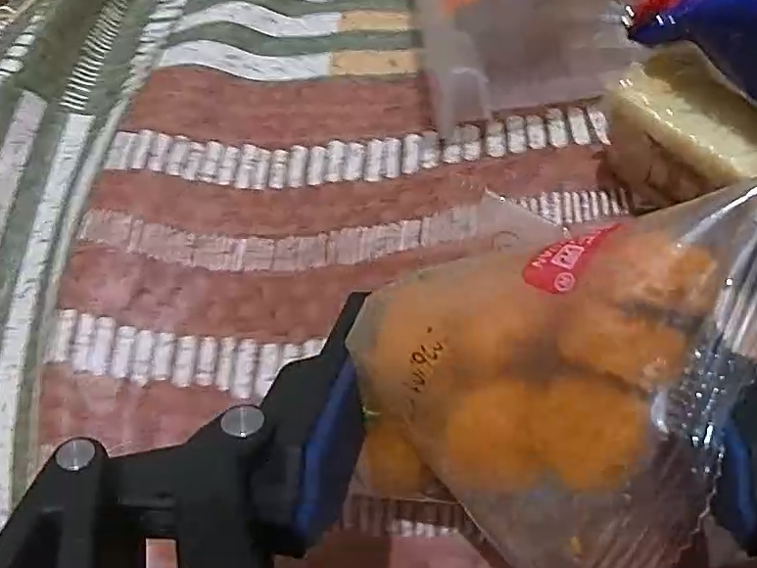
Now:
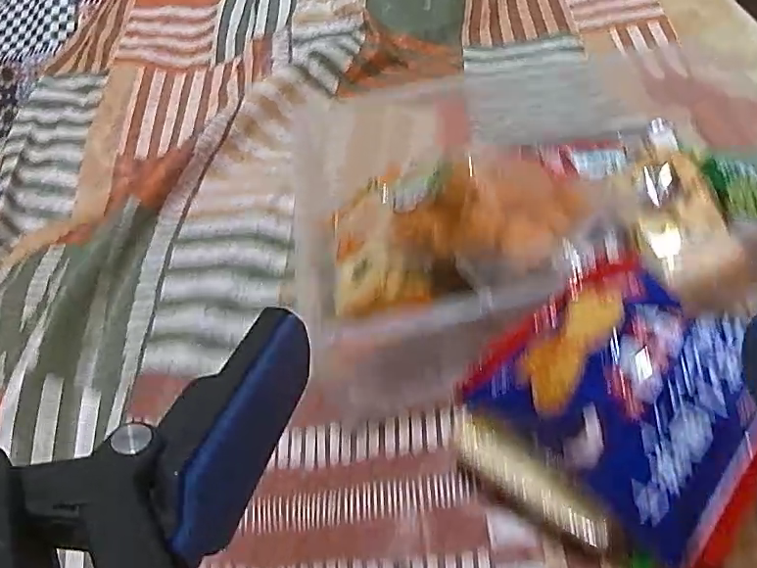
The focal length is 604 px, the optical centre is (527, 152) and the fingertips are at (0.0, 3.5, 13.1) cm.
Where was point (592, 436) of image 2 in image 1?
out of view
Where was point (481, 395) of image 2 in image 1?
[677, 10]
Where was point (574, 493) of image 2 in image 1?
out of view
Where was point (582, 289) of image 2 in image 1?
out of view
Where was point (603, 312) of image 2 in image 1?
out of view
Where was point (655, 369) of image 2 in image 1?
out of view
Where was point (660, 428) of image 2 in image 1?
out of view
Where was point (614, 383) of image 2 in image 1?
out of view
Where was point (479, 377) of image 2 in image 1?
out of view
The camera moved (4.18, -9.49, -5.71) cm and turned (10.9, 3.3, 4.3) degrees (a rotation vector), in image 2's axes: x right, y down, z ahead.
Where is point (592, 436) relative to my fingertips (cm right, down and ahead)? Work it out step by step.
Same point in image 1: out of view, so can't triangulate
Estimated depth ≈ 17.0 cm
Right of the camera ≈ 2.0 cm
Down from the camera ≈ 8.7 cm
From the fingertips = (right, down, depth) − fingertips = (2.0, 8.7, 17.0) − (0.0, 3.5, 13.1) = (2.0, 5.2, 3.9) cm
Between the fingers? no
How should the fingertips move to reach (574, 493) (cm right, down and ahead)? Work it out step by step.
Same point in image 1: out of view, so can't triangulate
Estimated depth ≈ 18.3 cm
Right of the camera ≈ 1.6 cm
Down from the camera ≈ 11.7 cm
From the fingertips = (right, down, depth) − fingertips = (1.6, 11.7, 18.3) − (0.0, 3.5, 13.1) = (1.6, 8.2, 5.2) cm
Between the fingers? no
